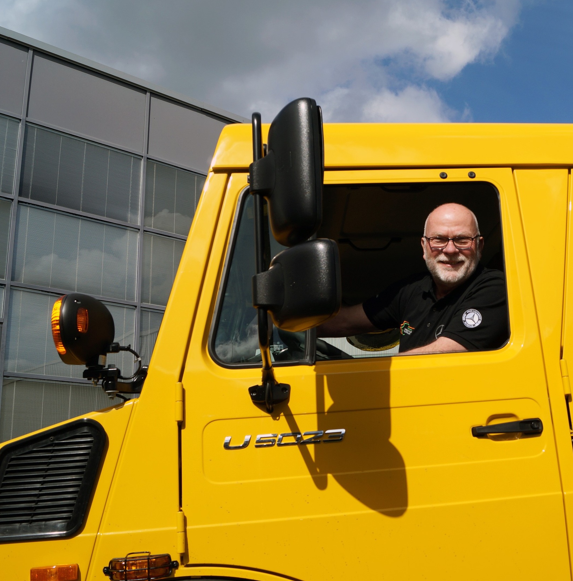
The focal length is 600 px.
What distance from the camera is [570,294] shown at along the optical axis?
205 centimetres

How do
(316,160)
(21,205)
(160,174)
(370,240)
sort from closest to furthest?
(316,160), (370,240), (21,205), (160,174)

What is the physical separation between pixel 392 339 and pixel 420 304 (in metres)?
0.37

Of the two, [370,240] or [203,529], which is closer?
[203,529]

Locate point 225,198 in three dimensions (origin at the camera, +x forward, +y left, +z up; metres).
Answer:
(2.06, 0.21, 0.31)

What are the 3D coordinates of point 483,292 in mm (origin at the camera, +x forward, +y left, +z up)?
(2136, -693, -5)

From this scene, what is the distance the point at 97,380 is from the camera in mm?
2141

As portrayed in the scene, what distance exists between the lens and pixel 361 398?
6.23 ft

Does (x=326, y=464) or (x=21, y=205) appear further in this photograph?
(x=21, y=205)

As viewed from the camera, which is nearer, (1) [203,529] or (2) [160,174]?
(1) [203,529]

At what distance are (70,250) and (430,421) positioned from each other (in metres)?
9.95

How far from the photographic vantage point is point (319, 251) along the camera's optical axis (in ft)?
5.23

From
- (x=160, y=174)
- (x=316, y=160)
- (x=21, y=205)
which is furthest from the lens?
(x=160, y=174)

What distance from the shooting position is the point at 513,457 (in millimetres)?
1867

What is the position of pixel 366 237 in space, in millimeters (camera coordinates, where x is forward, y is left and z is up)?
(2578, -340, 225)

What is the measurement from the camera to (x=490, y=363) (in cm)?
194

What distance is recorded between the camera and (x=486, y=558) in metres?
1.81

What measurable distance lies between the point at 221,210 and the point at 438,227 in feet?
2.69

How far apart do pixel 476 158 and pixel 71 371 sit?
9.41 meters

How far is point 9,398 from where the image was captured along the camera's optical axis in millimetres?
9614

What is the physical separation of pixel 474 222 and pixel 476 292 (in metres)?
0.26

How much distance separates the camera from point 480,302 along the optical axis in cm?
211

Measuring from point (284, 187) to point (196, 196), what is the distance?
454 inches
